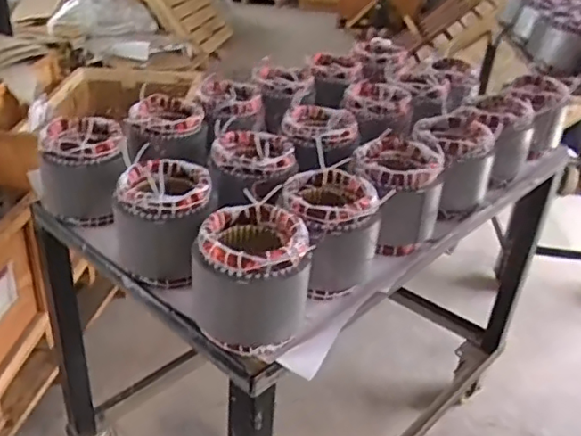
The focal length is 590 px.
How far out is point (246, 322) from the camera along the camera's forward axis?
29.73 inches

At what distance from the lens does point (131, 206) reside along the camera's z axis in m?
0.84

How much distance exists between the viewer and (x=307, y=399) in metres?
1.88

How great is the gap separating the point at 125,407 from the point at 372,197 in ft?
3.26

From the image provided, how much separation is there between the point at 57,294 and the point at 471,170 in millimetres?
852

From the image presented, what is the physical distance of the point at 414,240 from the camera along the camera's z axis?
40.59 inches

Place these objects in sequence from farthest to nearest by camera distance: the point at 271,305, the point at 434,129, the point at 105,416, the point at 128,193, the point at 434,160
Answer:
1. the point at 105,416
2. the point at 434,129
3. the point at 434,160
4. the point at 128,193
5. the point at 271,305

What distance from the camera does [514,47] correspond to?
2.62 metres

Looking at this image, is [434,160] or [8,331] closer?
[434,160]

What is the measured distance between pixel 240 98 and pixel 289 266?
62.6 centimetres

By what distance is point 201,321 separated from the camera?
78.3 centimetres

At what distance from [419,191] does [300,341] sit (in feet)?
1.06

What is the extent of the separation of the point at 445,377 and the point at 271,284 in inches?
61.60

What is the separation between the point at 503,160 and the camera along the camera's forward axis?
1.33m

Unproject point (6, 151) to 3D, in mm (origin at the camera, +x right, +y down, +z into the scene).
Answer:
(-1008, -238, 2016)

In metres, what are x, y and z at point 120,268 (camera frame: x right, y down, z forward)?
(-0.275, 0.082, 0.931)

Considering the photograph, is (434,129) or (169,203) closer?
(169,203)

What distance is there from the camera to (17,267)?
1.56 meters

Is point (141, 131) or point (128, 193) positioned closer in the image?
point (128, 193)

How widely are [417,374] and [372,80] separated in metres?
1.17

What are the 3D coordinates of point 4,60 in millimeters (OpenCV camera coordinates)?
(-1245, -689, 2477)

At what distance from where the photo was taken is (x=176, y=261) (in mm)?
862

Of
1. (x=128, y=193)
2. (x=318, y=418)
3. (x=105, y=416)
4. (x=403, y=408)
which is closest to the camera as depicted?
(x=128, y=193)
